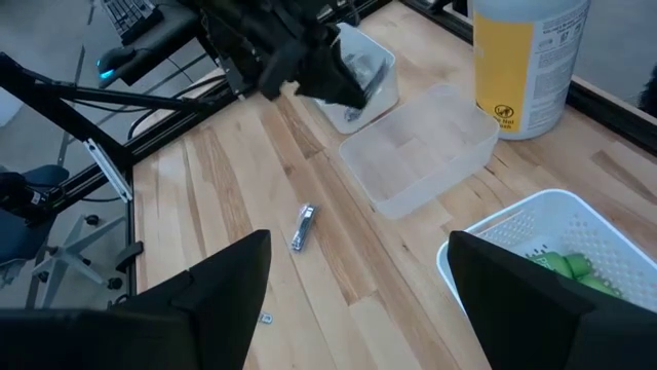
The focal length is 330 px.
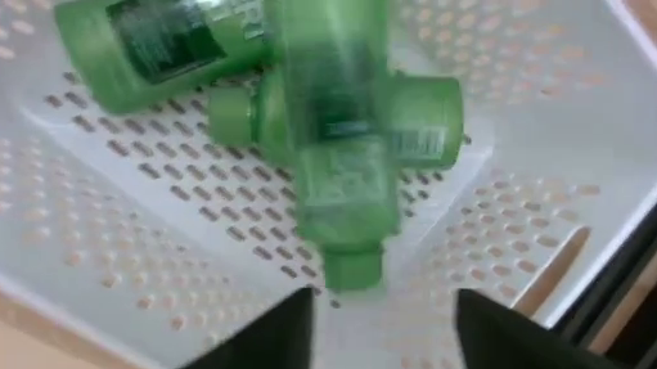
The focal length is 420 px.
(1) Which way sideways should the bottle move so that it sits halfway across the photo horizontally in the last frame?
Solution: right
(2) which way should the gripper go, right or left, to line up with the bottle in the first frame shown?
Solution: right
